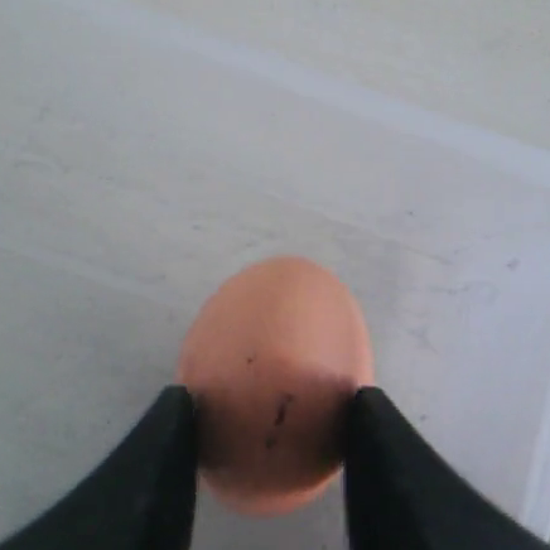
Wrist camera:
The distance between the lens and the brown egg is 11 cm.
